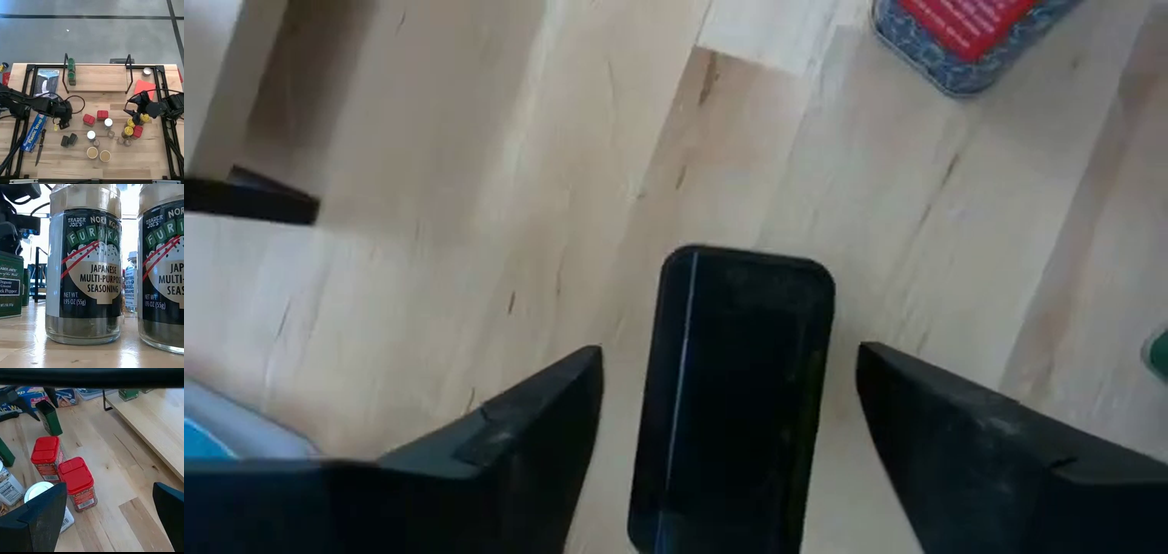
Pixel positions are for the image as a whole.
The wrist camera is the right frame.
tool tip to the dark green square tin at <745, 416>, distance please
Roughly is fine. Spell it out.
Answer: three centimetres
